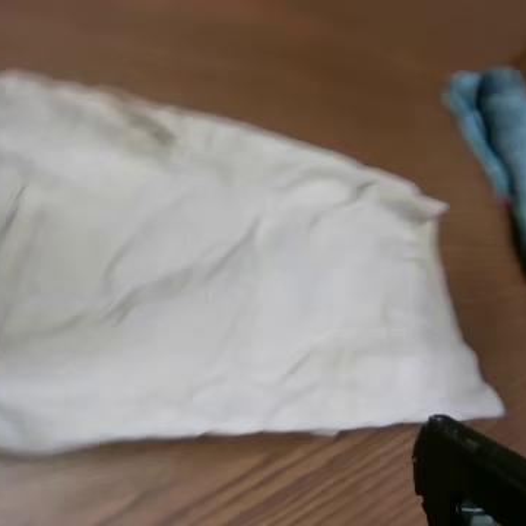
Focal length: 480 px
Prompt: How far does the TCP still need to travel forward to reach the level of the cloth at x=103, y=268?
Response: ~8.6 in.

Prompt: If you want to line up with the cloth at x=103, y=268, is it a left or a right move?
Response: Left.

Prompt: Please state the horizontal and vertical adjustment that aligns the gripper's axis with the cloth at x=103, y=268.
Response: Left 2.4 in, down 2.9 in.

